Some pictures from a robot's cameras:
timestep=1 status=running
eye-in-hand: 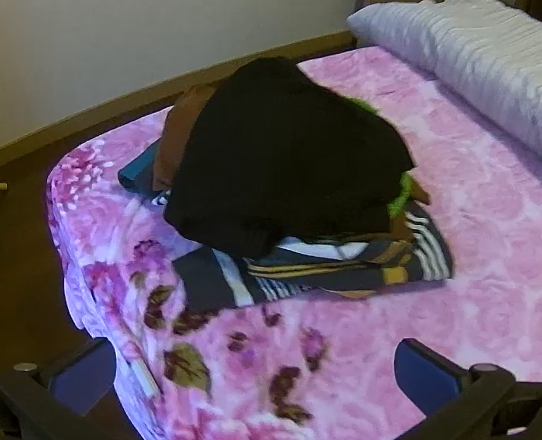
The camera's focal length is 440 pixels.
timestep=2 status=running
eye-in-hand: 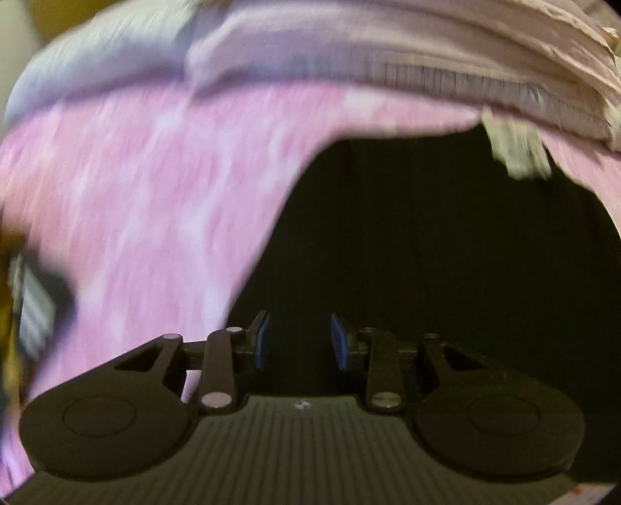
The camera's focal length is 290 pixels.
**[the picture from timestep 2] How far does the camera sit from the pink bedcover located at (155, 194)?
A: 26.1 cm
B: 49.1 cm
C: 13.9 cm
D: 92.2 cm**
A

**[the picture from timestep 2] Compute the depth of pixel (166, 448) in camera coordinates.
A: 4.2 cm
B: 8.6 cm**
A

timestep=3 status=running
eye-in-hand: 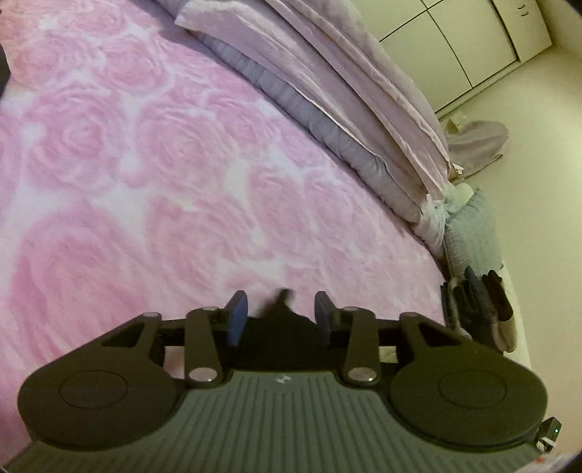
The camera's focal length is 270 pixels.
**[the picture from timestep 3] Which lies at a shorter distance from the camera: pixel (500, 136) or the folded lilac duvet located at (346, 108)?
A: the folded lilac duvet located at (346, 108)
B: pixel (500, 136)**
A

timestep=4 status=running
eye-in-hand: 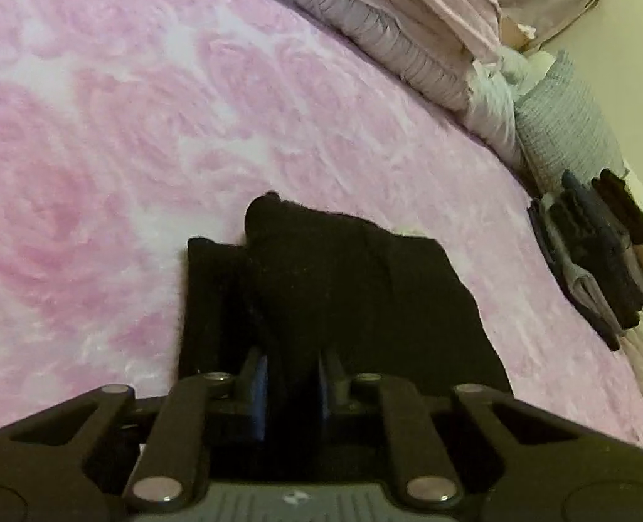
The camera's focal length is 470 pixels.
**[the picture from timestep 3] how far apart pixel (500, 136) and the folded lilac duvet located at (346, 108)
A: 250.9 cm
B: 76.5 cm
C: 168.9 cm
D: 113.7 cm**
C

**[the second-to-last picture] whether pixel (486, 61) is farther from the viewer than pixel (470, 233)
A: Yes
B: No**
A

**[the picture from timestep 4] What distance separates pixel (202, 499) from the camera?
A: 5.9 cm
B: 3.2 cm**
A

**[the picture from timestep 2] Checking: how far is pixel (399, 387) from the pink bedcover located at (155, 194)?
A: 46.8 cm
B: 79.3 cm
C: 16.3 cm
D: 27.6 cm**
D

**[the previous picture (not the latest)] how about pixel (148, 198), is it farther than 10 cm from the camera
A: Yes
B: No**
A

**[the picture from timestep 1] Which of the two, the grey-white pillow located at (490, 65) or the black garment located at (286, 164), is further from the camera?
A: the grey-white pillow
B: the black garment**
A

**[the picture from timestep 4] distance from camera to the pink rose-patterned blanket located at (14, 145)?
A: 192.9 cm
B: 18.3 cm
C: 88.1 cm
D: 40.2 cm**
B

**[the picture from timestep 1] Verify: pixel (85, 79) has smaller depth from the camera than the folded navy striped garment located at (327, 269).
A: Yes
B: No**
B

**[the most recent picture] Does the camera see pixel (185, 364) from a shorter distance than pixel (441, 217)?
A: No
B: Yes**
B

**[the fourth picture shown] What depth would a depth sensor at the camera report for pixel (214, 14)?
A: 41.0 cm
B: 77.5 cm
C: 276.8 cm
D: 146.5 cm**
A

